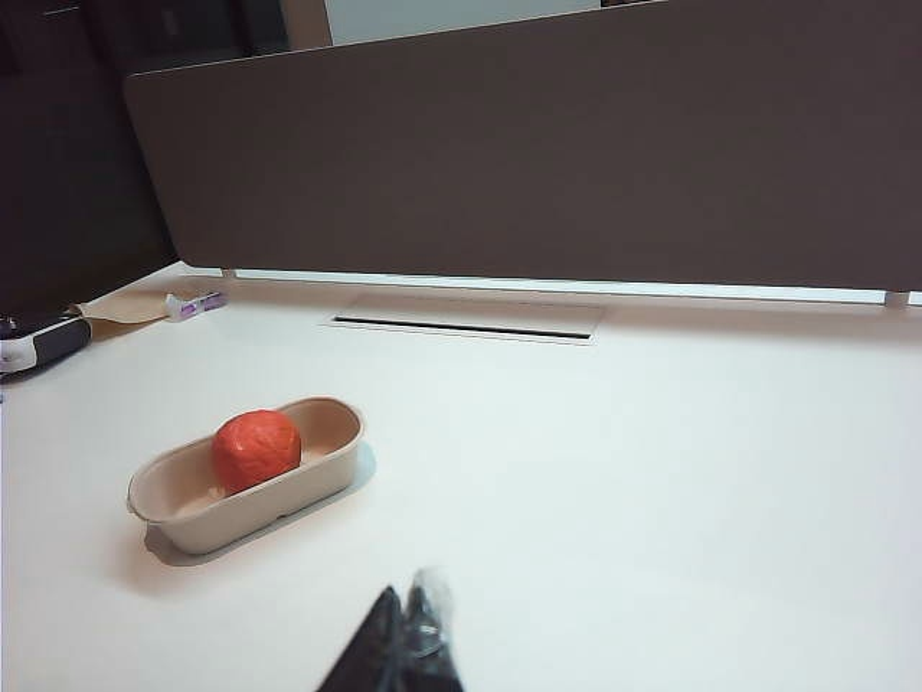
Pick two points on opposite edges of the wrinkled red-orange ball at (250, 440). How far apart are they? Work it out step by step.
Physical size ≈ 5.8 cm
Opposite edges: (240, 416), (267, 478)
Apparent size = √((267 − 240)² + (478 − 416)²) = 68 px
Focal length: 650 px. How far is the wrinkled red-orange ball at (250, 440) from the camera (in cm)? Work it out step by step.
Depth = focal length × physical size ÷ apparent size = 650 × 5.8 ÷ 68 = 55.4 cm
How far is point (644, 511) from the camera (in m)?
0.50
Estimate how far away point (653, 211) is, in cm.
80.6
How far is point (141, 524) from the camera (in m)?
0.57
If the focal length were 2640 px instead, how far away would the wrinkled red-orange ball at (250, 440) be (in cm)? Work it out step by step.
Depth = focal length × physical size ÷ apparent size = 2640 × 5.8 ÷ 68 = 225.2 cm
